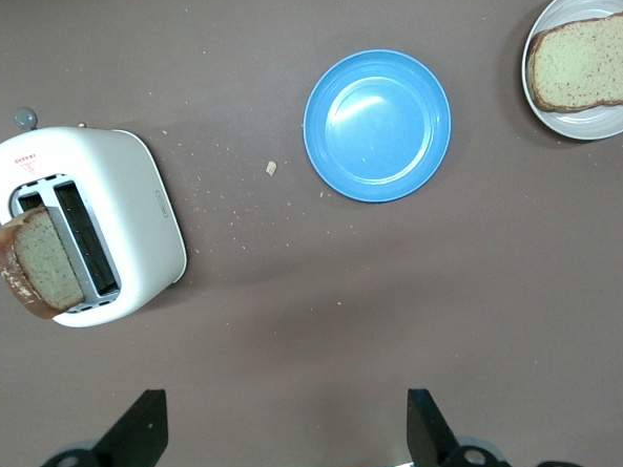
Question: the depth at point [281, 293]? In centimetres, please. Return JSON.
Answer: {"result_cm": 62.2}

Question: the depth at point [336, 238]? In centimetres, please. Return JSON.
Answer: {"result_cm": 60.4}

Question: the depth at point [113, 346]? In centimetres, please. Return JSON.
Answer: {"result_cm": 64.4}

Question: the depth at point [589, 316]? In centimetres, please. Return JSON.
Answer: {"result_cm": 62.0}

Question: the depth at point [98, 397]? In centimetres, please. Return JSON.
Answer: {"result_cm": 66.1}

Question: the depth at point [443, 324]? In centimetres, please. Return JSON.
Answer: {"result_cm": 62.7}

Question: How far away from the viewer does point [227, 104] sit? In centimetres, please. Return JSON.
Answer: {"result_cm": 57.2}

